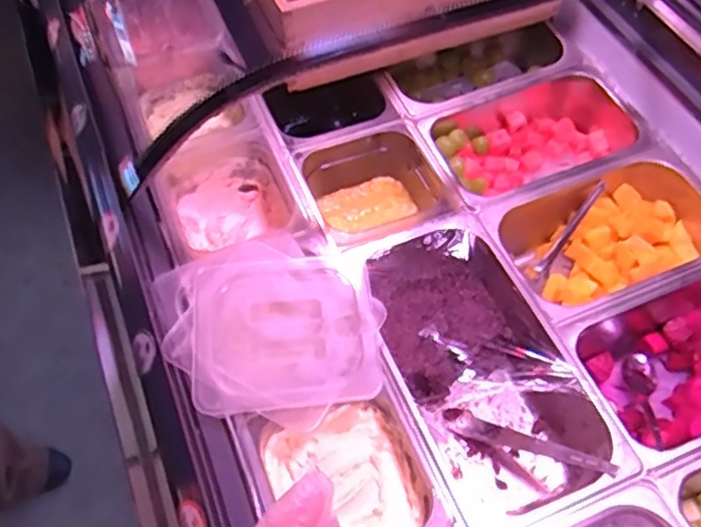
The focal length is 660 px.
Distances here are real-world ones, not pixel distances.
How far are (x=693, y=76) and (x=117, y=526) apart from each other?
143.6 centimetres

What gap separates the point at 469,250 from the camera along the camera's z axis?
28.89 inches

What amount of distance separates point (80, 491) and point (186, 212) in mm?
929

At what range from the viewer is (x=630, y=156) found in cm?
81.1

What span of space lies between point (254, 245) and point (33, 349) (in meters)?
1.209

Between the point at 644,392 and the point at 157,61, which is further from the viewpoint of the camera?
the point at 157,61

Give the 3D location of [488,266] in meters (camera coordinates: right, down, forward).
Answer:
(0.151, 0.003, 0.722)

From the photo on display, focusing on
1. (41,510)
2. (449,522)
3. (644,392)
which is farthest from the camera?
(41,510)

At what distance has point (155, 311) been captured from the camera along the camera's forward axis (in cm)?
66.5

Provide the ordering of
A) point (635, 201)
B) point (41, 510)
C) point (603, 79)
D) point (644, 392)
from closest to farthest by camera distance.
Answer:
point (644, 392) < point (635, 201) < point (603, 79) < point (41, 510)

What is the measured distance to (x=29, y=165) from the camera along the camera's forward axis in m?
2.031

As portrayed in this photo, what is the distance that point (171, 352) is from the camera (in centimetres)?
63.6

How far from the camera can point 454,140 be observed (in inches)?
34.44

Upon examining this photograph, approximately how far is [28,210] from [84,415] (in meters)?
0.678

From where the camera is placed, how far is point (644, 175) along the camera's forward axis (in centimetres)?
80.3

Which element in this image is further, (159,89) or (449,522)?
(159,89)

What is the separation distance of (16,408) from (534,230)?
137.7cm

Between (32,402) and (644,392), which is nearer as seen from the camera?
(644,392)

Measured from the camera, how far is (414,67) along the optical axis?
3.375ft

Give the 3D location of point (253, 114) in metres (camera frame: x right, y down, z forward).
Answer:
(-0.125, -0.191, 0.857)

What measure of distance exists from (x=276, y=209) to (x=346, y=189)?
9.8 cm

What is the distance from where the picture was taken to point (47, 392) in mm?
1654

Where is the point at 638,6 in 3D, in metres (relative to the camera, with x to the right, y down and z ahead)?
(0.355, -0.316, 0.817)
